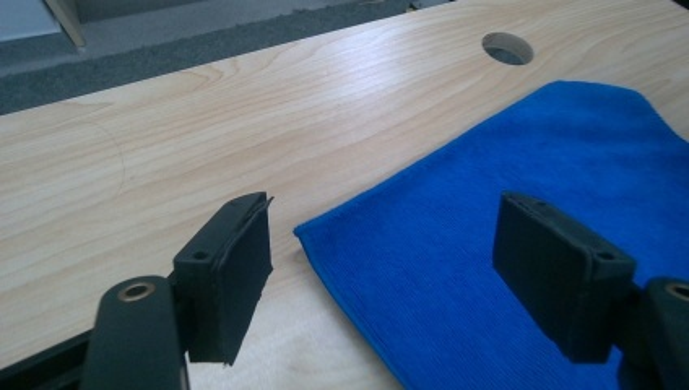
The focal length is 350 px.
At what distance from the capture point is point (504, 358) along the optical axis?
180mm

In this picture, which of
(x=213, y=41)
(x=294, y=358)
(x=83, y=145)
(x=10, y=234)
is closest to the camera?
(x=294, y=358)

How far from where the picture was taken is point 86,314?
0.588 ft

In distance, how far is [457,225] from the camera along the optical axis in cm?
22.1

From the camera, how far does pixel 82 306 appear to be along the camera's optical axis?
181mm

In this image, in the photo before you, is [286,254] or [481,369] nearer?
[481,369]

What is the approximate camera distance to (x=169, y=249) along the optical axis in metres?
0.201

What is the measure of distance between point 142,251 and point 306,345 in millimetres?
107

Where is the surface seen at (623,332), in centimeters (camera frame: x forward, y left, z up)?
(7.0, -5.6, -2.7)

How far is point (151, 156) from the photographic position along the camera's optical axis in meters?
0.234

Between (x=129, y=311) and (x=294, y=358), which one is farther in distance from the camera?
(x=294, y=358)

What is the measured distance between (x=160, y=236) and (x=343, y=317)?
4.57 inches

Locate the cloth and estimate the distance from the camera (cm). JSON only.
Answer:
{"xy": [488, 195], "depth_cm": 23.5}

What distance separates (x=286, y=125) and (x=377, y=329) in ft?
0.503

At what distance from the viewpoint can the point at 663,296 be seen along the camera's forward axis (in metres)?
0.063

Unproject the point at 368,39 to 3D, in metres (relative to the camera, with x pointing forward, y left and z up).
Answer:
(0.321, -0.021, 0.142)

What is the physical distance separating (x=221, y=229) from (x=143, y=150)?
7.59 inches

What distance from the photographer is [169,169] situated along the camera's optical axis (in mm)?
230
